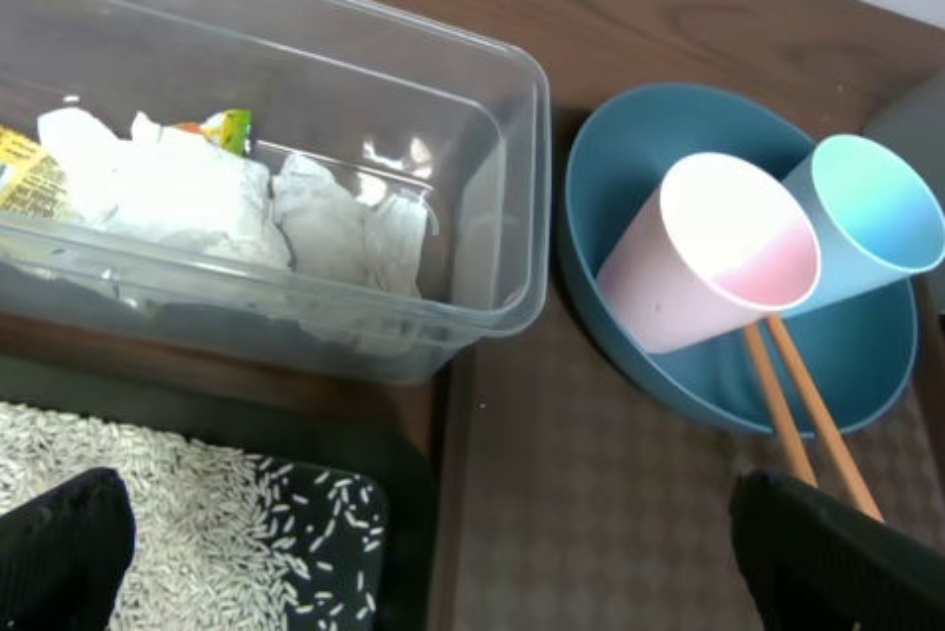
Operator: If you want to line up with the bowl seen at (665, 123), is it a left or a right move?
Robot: right
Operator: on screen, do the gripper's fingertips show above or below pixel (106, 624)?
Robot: above
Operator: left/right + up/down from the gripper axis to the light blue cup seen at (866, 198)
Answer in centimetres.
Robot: 23 centimetres right, then 4 centimetres down
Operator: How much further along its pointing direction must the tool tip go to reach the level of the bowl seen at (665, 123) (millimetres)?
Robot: approximately 306 millimetres
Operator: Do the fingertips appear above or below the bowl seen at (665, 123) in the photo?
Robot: below
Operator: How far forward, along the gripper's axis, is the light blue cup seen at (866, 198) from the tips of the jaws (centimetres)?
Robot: approximately 25 centimetres
